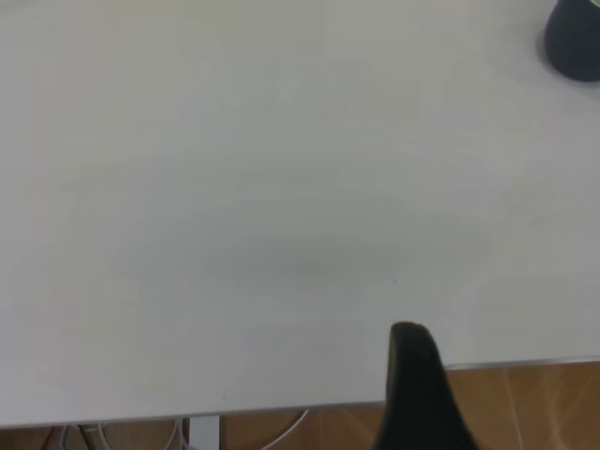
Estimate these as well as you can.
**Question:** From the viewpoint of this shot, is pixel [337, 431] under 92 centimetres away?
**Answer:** no

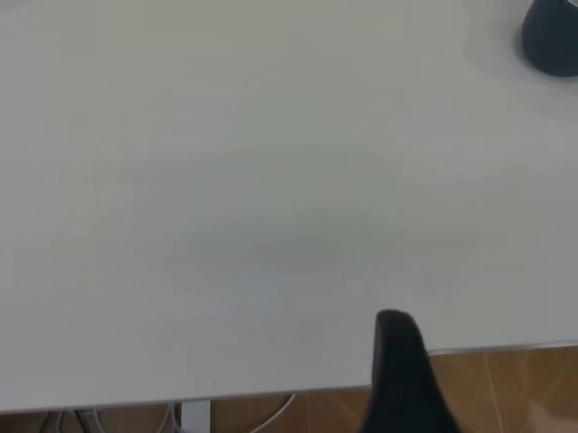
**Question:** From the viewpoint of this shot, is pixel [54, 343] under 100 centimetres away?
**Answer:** yes

